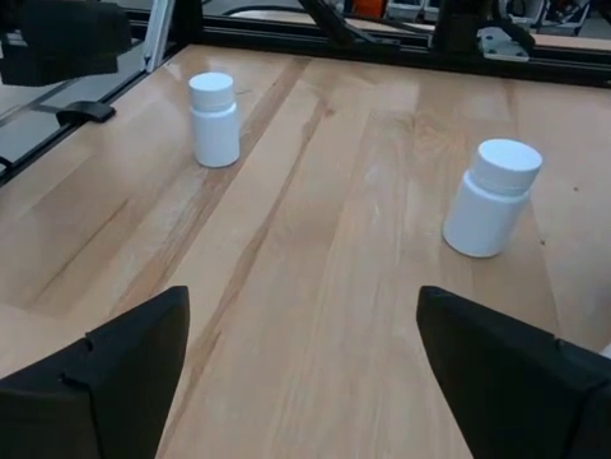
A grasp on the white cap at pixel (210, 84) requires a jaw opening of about 0.034 meters.
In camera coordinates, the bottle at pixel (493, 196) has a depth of 0.248 meters.
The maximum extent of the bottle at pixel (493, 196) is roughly 0.078 meters.
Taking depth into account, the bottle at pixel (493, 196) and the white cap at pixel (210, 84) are 0.216 meters apart.
